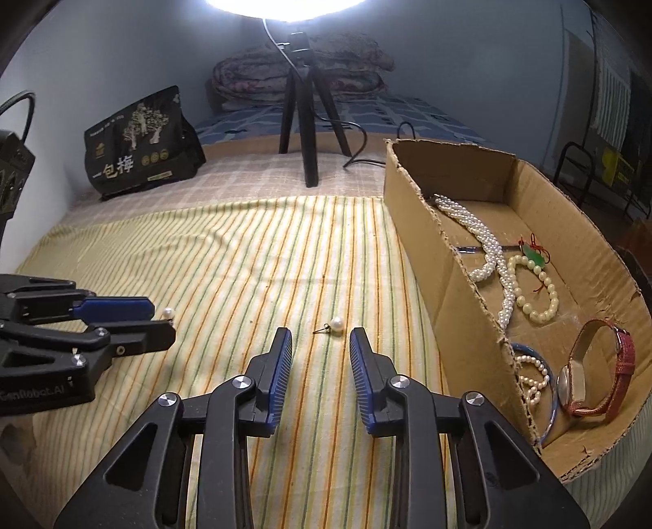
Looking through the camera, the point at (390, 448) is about 9.5 cm away.
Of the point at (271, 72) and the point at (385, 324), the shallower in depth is the point at (385, 324).
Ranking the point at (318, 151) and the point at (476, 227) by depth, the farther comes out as the point at (318, 151).
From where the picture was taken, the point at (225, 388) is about 7.4 cm away.
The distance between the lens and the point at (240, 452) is 5.1 cm.
